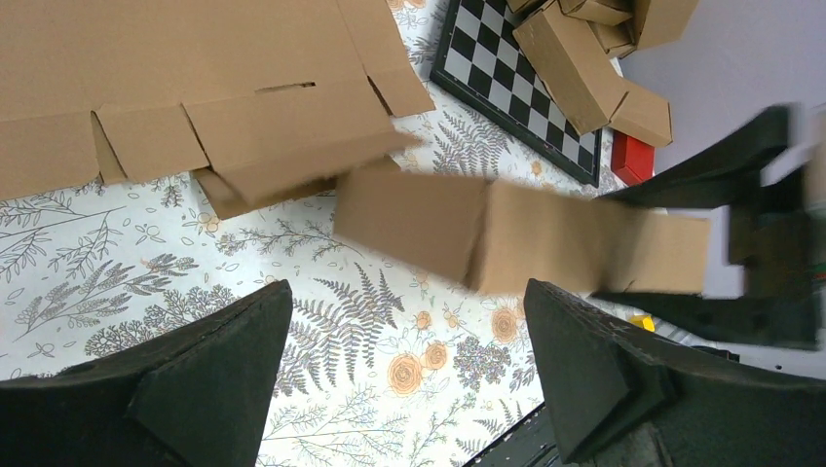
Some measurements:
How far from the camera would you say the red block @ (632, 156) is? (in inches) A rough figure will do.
Roughly 27 inches
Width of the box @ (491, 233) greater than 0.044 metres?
Yes
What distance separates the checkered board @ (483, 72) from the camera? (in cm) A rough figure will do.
Roughly 52 centimetres
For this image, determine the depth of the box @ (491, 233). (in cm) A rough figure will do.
Roughly 21 centimetres
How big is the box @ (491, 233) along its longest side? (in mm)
Roughly 307 millimetres
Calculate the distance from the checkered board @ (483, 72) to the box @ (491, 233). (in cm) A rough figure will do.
Roughly 38 centimetres
